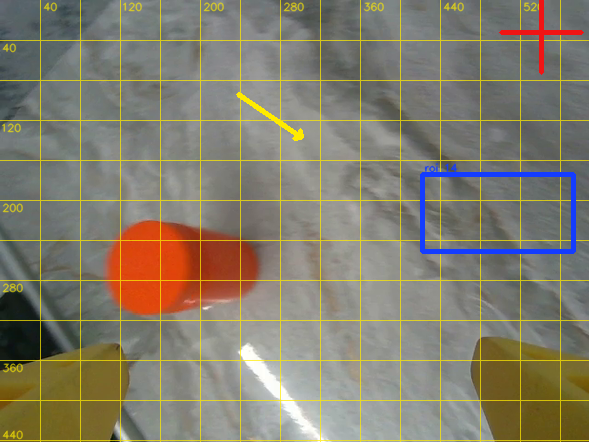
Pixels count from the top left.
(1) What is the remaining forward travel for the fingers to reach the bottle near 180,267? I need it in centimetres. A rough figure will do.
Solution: Moving straight along its axis, the tool tip reaches the level of the bottle near 180,267 after 9 cm.
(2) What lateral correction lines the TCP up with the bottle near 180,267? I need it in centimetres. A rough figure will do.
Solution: The side offset from the fingertips to the bottle near 180,267 works out to 6 cm to the left.
